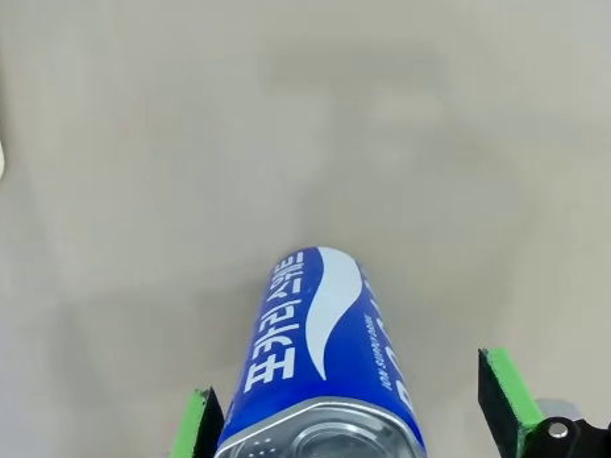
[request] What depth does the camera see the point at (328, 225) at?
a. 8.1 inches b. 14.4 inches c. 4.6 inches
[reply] a
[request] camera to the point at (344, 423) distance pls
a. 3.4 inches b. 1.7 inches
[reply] a
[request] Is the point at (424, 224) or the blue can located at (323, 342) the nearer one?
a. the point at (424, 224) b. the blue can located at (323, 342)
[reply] b
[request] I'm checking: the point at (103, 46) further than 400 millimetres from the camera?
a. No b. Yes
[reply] a
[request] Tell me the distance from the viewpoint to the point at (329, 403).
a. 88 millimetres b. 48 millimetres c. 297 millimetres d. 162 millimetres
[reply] a
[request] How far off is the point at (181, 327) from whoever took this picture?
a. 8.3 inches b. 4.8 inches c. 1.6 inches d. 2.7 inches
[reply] a
